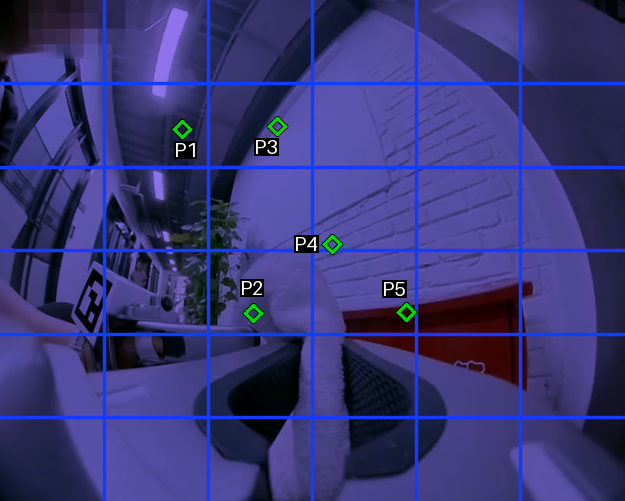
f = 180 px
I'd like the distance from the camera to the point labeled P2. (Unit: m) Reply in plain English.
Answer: Somewhere near 0.11 m.
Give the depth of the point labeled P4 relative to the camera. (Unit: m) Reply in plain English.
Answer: Estimated at 0.80 m.
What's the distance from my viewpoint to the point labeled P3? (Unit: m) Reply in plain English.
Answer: It's about 1.84 m away.
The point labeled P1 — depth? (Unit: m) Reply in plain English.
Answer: 2.34 m or so.
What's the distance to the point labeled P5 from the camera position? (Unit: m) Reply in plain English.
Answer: Close to 0.26 m.
